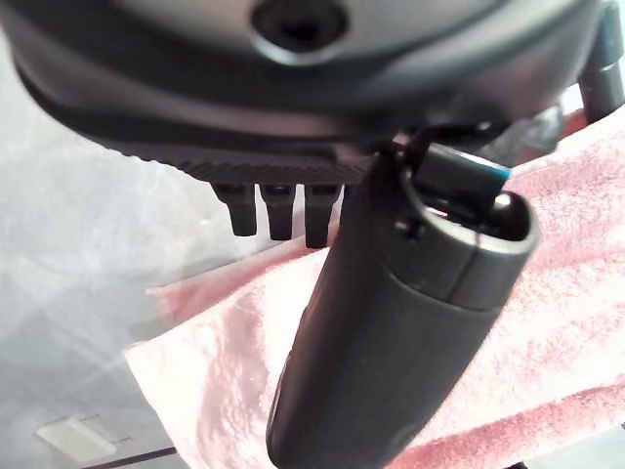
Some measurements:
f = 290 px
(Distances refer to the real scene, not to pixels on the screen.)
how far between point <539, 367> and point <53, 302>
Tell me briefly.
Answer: Estimated: 36.7cm.
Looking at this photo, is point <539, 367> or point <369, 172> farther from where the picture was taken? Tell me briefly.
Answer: The farther one is point <539, 367>.
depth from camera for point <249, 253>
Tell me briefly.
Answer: Roughly 20.9cm.
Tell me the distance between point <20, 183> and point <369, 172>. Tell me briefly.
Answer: Roughly 25.1cm.
